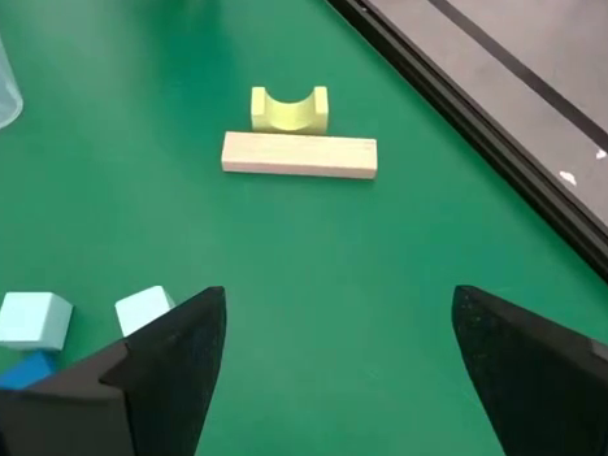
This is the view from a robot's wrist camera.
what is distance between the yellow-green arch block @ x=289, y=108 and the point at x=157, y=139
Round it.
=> approximately 0.11 m
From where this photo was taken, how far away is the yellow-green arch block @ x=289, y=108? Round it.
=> approximately 0.35 m
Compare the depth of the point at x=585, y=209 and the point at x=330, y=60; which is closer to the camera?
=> the point at x=585, y=209
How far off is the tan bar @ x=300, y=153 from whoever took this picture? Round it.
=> approximately 0.33 m
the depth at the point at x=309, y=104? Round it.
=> approximately 0.34 m
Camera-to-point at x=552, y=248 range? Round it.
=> approximately 0.31 m
